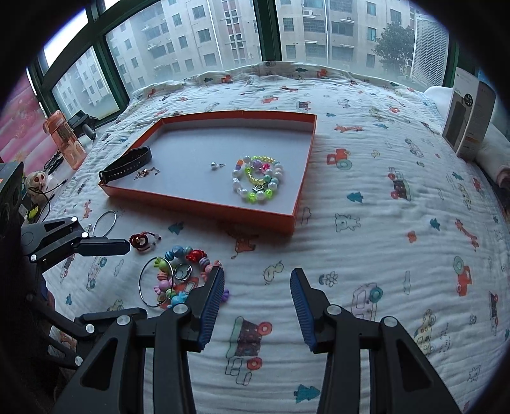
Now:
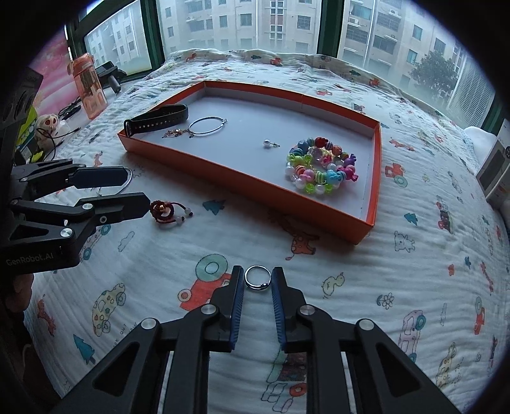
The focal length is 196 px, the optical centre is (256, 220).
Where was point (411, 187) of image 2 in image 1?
[357, 167]
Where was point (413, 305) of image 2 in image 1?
[362, 279]
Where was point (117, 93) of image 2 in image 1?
[93, 140]
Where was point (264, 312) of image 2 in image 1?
hidden
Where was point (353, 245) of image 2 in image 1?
[290, 235]
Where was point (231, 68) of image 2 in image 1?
[187, 96]
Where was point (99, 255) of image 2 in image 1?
[101, 282]
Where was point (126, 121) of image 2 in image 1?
[100, 172]
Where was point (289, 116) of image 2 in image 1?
[235, 133]
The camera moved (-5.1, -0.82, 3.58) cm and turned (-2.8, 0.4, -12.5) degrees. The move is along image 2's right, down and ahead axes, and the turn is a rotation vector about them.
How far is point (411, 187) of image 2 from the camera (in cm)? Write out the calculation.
Match in image 1: (357, 167)
Lens distortion: too large to triangulate
Estimated depth ≈ 18.2 cm
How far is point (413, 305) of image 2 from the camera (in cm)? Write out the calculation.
Match in image 1: (362, 279)
Lens distortion: too large to triangulate
Estimated depth ≈ 11.1 cm
